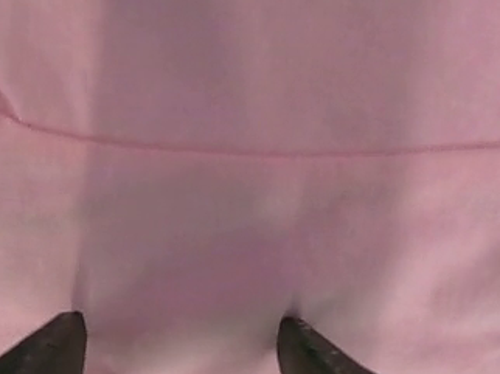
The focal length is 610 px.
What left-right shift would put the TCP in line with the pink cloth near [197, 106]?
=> 0.4 centimetres right
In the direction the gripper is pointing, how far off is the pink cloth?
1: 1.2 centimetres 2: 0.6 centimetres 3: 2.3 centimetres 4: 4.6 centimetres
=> 3
